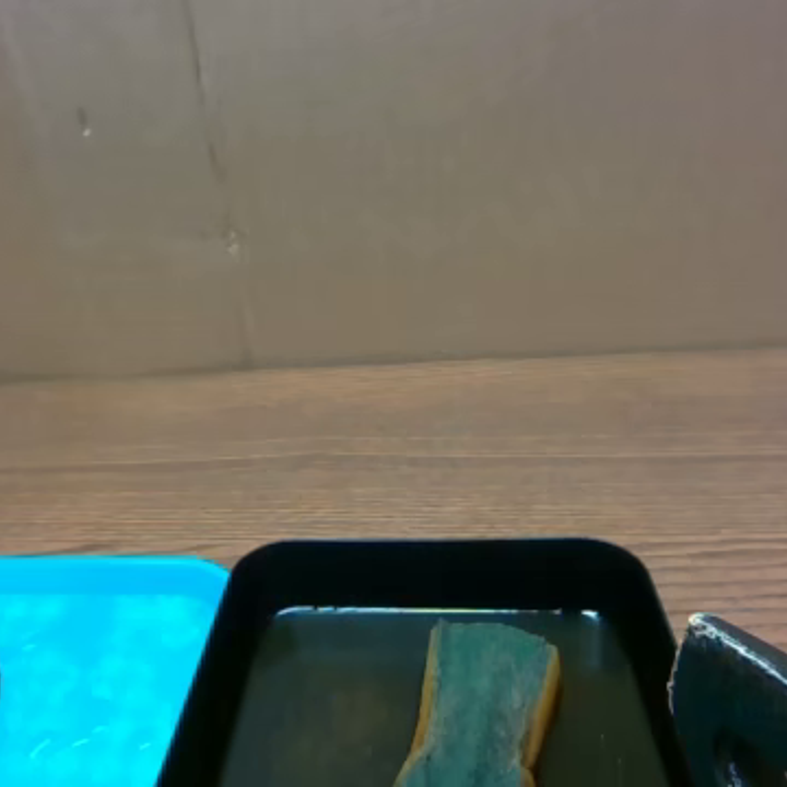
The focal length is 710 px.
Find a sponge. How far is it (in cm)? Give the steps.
Location: (490, 696)
Edge pixels: (423, 698), (546, 728)
Span in the image = √((546 - 423)² + (728 - 698)²) = 127 px
Physical span ≈ 4.7 cm
Distance from the camera = focal length × physical span / span in the image = 710 × 4.7 / 127 = 26.3 cm
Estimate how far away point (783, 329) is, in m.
0.580
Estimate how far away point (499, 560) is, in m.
0.335
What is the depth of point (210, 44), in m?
0.532
